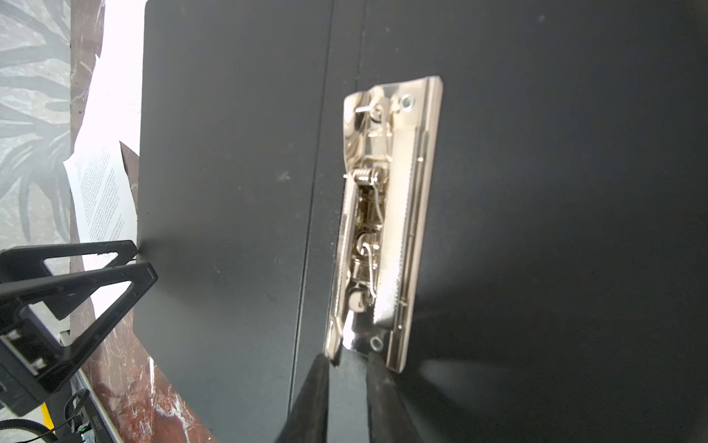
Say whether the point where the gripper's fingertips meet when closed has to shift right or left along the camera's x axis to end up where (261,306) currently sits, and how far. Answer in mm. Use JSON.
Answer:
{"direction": "left", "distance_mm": 45}

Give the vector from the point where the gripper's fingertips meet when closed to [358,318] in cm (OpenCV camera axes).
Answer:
(0.6, -1.7, 0.1)

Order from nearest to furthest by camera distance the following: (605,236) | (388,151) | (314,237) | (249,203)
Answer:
(605,236)
(388,151)
(314,237)
(249,203)

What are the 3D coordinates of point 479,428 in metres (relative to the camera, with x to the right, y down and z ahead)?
(0.043, 0.061, 0.079)

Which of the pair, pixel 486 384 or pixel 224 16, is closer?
pixel 486 384

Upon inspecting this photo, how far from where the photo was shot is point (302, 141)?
4.68 inches

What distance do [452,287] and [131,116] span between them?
0.343 m

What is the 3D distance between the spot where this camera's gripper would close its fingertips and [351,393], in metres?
0.015

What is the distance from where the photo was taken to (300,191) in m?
0.119

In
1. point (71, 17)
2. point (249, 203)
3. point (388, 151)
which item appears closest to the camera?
point (388, 151)

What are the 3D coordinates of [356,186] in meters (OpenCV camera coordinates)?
(0.004, -0.013, 0.092)

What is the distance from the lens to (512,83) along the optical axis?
7.2 cm

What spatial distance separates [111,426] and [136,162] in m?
0.320

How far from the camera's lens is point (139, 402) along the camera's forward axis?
0.263m

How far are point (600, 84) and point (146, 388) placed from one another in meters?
0.373

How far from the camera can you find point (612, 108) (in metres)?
0.061

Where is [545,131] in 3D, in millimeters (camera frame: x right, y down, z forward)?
(55, -23, 68)

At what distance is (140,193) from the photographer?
25.0cm

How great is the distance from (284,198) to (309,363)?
0.075 meters

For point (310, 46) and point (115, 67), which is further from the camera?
point (115, 67)

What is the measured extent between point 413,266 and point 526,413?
0.049 m

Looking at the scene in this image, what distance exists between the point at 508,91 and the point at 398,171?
37 millimetres

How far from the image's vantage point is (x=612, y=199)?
6.1 centimetres

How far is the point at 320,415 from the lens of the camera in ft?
0.219

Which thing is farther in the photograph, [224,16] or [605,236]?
[224,16]

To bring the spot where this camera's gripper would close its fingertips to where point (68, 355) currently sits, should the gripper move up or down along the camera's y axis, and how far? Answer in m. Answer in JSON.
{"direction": "down", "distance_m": 0.023}

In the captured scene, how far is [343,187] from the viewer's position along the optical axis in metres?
0.103
